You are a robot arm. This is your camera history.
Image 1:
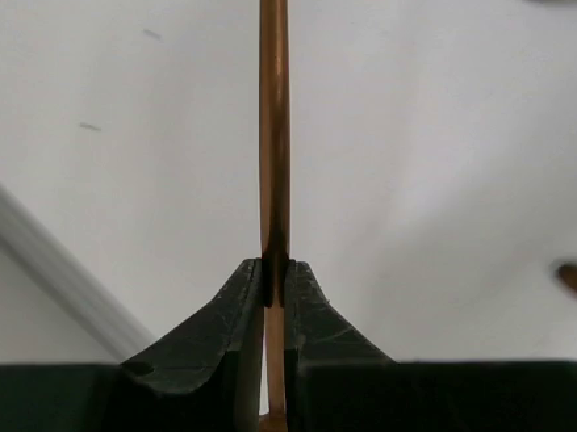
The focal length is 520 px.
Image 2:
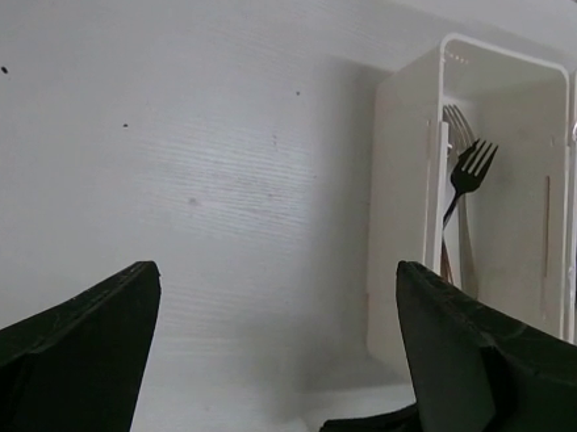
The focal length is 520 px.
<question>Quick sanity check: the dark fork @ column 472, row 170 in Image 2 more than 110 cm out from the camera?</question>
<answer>no</answer>
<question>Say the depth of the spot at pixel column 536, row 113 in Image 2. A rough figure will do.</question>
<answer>Measured from the camera, the spot at pixel column 536, row 113 in Image 2 is 44 cm away.</answer>
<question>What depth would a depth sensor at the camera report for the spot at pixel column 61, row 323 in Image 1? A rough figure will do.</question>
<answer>The camera is separated from the spot at pixel column 61, row 323 in Image 1 by 49 cm.</answer>
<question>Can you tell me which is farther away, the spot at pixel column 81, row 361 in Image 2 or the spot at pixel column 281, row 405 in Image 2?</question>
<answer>In terms of distance to the camera, between the spot at pixel column 81, row 361 in Image 2 and the spot at pixel column 281, row 405 in Image 2 the larger belongs to the spot at pixel column 281, row 405 in Image 2.</answer>
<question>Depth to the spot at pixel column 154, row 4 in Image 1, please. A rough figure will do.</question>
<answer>The spot at pixel column 154, row 4 in Image 1 lies at roughly 25 cm from the camera.</answer>
